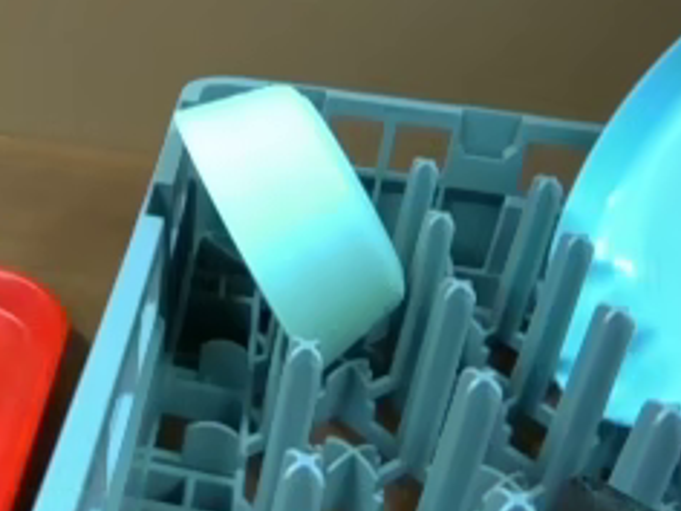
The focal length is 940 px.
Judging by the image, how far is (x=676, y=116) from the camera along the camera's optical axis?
458mm

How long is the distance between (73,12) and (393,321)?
0.964 feet

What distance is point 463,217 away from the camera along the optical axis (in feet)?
1.635

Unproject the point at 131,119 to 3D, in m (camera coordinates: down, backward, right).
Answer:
(-0.089, -0.603, -0.137)

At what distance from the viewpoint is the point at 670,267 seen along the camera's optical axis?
42.6cm

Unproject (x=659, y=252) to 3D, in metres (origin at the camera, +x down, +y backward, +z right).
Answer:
(-0.003, -0.438, 0.128)

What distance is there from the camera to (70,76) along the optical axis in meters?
0.585

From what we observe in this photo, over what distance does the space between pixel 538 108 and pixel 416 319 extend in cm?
26.2

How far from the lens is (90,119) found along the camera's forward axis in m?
0.601

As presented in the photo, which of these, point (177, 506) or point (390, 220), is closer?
point (177, 506)

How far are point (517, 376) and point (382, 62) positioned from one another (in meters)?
0.244

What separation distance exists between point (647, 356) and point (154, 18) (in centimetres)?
33.8

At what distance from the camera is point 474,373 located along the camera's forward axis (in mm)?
301

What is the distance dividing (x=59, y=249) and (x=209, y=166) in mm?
194

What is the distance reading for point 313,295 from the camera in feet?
1.093

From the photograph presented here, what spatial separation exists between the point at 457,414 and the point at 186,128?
0.442ft

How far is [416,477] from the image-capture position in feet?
1.245

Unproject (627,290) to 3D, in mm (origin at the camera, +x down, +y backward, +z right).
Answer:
(13, -436, 115)

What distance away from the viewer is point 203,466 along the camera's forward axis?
13.73 inches
